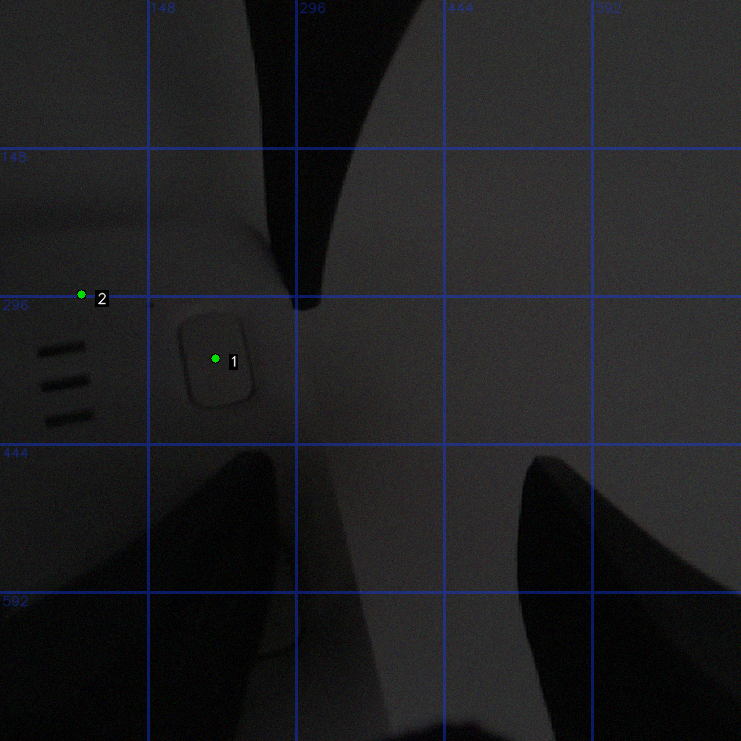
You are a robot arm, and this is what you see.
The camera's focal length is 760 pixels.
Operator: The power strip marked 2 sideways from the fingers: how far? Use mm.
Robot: Should be 52 mm to the left.
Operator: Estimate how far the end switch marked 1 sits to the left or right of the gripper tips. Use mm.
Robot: My estimate is 31 mm to the left.
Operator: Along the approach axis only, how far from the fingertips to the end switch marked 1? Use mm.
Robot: The end switch marked 1: 19 mm.
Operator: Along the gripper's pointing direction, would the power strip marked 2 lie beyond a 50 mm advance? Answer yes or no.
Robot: no
